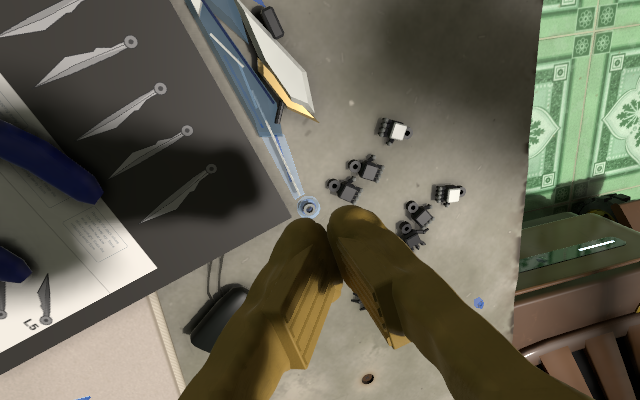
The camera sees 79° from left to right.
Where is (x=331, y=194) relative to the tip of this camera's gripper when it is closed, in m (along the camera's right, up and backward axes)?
(0.001, 0.018, -0.060)

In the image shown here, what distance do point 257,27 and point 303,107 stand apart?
0.036 m

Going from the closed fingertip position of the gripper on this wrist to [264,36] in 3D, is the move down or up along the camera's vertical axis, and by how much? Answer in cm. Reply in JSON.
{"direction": "up", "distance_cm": 8.0}

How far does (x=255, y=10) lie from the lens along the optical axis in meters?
0.158

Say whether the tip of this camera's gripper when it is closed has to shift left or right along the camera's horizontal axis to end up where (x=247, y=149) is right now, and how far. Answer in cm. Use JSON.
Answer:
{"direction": "left", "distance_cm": 3.7}

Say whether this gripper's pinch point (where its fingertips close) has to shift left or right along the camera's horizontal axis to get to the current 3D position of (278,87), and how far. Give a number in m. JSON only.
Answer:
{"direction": "left", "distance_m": 0.022}

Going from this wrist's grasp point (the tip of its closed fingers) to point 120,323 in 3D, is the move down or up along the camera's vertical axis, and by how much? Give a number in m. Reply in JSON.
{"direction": "down", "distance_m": 0.044}

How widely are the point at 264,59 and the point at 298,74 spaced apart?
0.049 feet

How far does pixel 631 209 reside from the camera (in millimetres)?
531

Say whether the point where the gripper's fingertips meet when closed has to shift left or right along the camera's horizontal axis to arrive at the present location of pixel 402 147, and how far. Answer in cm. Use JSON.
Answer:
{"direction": "right", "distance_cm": 3.6}

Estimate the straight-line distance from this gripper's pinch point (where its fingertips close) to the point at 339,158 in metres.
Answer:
0.065

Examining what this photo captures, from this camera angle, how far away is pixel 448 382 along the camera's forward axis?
79 mm

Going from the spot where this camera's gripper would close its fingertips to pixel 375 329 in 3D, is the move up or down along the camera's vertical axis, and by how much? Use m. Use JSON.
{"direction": "down", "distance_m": 0.062}

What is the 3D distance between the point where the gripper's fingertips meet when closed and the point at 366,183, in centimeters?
6.9

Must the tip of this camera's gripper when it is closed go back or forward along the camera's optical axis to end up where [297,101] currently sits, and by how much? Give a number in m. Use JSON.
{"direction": "forward", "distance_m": 0.032}

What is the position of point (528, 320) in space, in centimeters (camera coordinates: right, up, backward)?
(21.5, -12.4, -40.3)

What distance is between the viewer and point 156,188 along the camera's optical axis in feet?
0.550

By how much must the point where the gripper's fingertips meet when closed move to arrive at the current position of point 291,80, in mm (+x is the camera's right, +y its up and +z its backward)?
(-17, 65, -27)

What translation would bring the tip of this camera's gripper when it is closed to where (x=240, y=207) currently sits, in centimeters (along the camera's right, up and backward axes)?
(-4.2, 1.2, -4.5)
